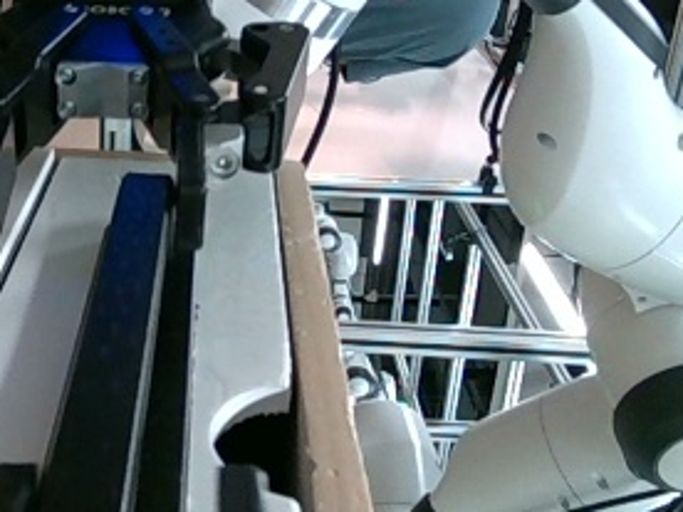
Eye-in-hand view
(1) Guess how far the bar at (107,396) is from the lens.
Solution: 6.9in
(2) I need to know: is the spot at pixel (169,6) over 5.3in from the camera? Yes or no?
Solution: yes
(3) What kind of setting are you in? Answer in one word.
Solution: Lab
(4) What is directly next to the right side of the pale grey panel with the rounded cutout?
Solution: A brown board-like edge
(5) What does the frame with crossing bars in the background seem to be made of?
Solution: It seems to be made of shiny metal.
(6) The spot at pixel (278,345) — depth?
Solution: 9.9in
